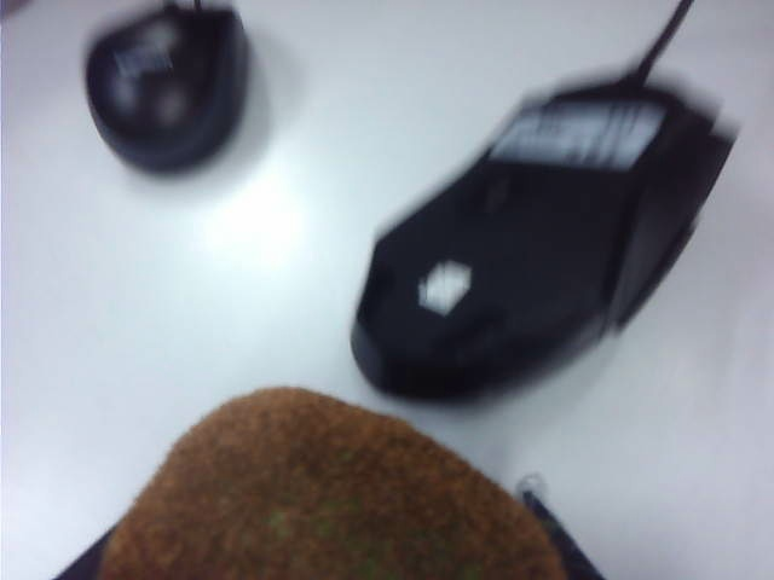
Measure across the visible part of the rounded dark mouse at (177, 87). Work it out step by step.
Actual size ≈ 6.0 cm
Edge pixels: (86, 87), (246, 87)
Size in the image = 246 − 86 = 160 px
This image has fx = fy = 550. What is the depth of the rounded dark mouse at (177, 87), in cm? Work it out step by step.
Distance = focal length × actual size ÷ size in the image = 550 × 6.0 ÷ 160 = 20.6 cm
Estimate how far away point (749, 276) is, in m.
0.158
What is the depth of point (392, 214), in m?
0.187
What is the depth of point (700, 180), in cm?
13.1
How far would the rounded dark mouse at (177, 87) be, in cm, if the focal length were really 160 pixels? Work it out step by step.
Distance = focal length × actual size ÷ size in the image = 160 × 6.0 ÷ 160 = 6.0 cm
